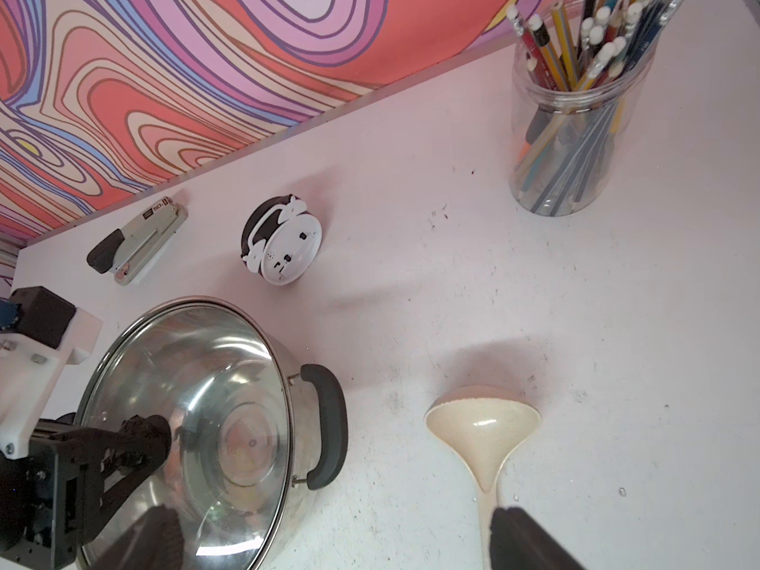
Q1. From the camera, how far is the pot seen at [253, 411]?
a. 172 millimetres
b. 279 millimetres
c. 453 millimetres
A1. c. 453 millimetres

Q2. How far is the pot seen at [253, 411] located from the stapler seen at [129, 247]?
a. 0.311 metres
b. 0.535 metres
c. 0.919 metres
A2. a. 0.311 metres

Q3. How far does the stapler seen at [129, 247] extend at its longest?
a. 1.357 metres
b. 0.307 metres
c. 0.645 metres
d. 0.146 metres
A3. d. 0.146 metres

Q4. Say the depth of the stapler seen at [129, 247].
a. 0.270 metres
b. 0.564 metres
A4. b. 0.564 metres

